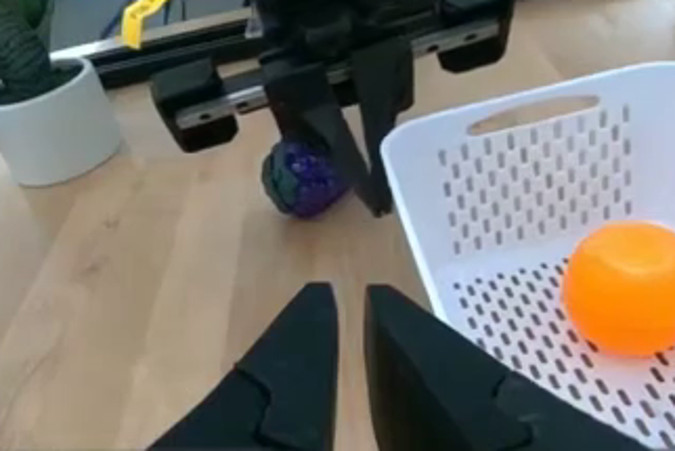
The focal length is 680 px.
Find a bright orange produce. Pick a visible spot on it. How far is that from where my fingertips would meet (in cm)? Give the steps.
Where the fingertips would meet: pixel (355, 320), depth ~ 11.0 cm
Bright orange produce: pixel (634, 282), depth ~ 26.5 cm
Forward = object depth - fingertip depth = 26.5 - 11.0 = 15.5 cm
Right of the fingertips ~ 12.4 cm
Down from the fingertips ~ 1.2 cm
Straight-line distance = sqrt(forward**2 + right**2 + down**2) = sqrt(15.5**2 + 12.4**2 + 1.2**2) = 19.9 cm
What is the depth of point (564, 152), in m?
0.322
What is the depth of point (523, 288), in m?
0.323
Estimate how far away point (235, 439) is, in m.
0.060
